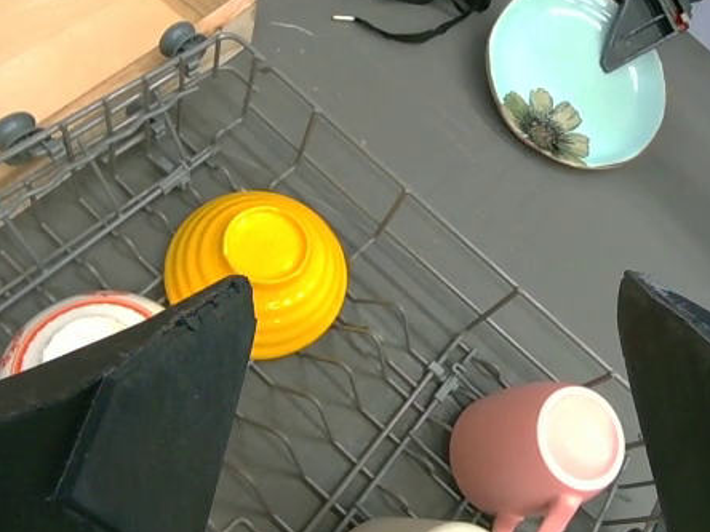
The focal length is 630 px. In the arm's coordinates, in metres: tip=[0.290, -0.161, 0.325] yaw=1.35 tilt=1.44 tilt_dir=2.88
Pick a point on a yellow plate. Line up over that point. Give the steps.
Yellow plate: at (266, 238)
Spot straight below the gripper: (287, 479)
Error right in the picture: about -0.038 m
Error up in the picture: about 0.136 m
Picture right, in the arm's axes = (cos(yaw), sin(yaw)) = (cos(1.35), sin(1.35)) = (0.219, 0.976)
Picture up, in the arm's axes = (-sin(yaw), cos(yaw)) = (-0.976, 0.219)
Move = error right * picture right + error up * picture up = -0.038 * (0.219, 0.976) + 0.136 * (-0.976, 0.219) = (-0.141, -0.007) m
Goal = tip + move = (0.290, -0.161) + (-0.141, -0.007) = (0.149, -0.168) m
Distance to move = sqrt((-0.141)^2 + (-0.007)^2) = 0.141 m
Already lined up (within 0.02 m)? 0.141 >= 0.02, so no
